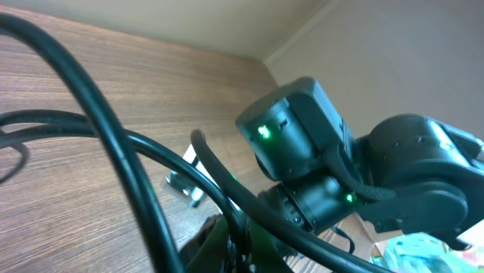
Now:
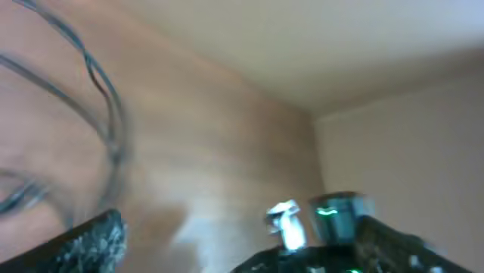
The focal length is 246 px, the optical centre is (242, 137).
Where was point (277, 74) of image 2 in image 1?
[194, 24]
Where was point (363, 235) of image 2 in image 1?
on the gripper
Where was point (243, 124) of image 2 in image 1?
[178, 90]
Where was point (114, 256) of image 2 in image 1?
on the gripper
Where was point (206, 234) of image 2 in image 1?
[178, 218]
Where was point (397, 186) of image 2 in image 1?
[363, 92]
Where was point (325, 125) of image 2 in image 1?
[273, 66]
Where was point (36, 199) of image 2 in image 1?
out of view
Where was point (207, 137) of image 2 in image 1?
[136, 116]
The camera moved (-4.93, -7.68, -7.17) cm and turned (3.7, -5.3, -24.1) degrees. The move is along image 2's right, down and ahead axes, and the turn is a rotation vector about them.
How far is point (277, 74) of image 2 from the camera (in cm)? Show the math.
Match in image 1: (194, 24)
Lens distortion: small
Without the rotation = (194, 24) rotated by (-3.7, 5.3, 24.1) degrees = (263, 38)
Parallax in y = 38 - 74 = -36 px
Pixels from centre = 38 - 137 = -99 px
Depth = (focal length * move down - pixels from centre * move ahead) / parallax = (246 * (-7.68) - (-99) * (-7.17)) / (-36) = (-1889.28 - 709.83) / (-36) = -2599.11 / (-36) = 72.2 cm
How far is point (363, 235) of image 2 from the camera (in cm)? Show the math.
Match in image 1: it moves with the camera, so can't triangulate
Depth ~ 8.9 cm
